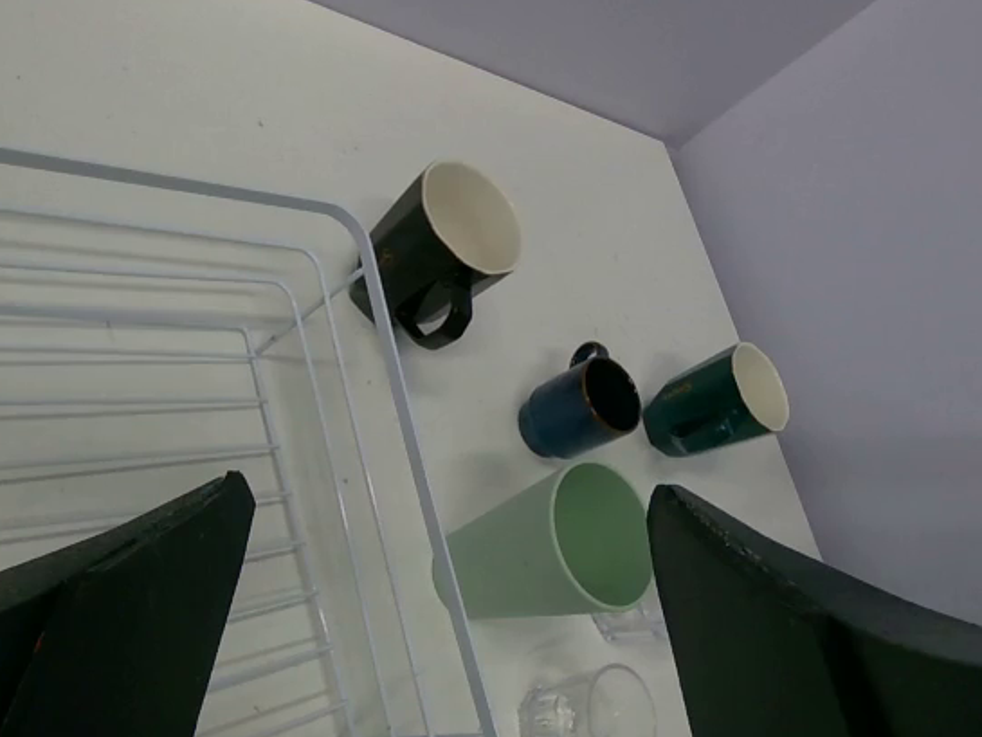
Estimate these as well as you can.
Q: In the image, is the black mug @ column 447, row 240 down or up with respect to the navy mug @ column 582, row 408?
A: up
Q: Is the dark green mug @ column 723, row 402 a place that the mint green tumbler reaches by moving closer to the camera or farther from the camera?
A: farther
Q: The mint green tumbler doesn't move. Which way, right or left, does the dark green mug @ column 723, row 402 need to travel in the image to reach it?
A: left
